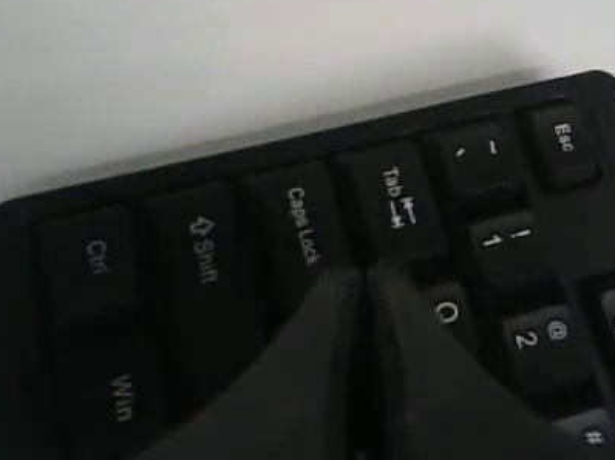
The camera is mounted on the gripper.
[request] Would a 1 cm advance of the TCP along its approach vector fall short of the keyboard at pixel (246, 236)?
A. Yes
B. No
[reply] A. Yes
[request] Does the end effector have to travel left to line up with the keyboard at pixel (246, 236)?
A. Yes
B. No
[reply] A. Yes
